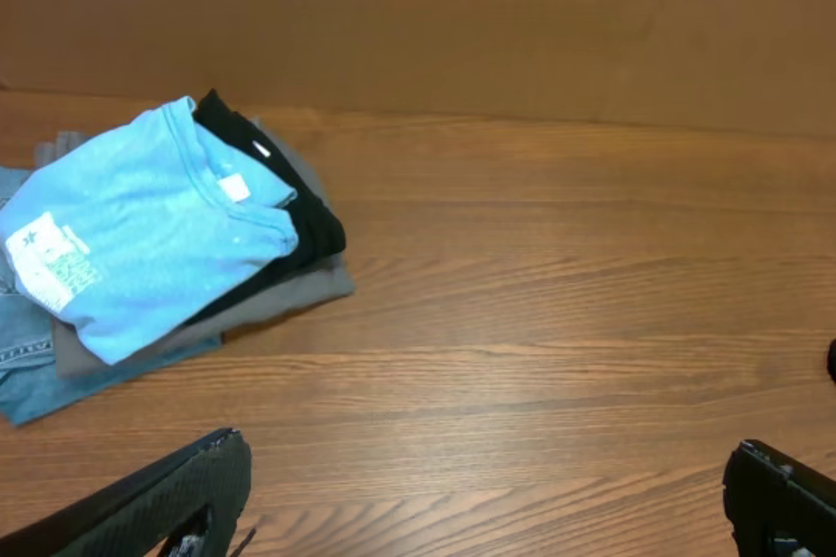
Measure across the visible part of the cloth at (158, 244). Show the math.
Real span ~ 18.4 cm
Opposite edges: (90, 140), (200, 308)
Span in pixels = sqrt((200 - 90)**2 + (308 - 140)**2) = 201 px
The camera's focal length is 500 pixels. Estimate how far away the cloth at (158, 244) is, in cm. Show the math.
Distance = focal length * real span / span in pixels = 500 * 18.4 / 201 = 45.8 cm
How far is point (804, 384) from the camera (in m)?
0.678
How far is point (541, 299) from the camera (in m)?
0.655
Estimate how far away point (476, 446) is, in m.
0.554
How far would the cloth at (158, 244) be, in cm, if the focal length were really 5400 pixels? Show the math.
Distance = focal length * real span / span in pixels = 5400 * 18.4 / 201 = 494.3 cm
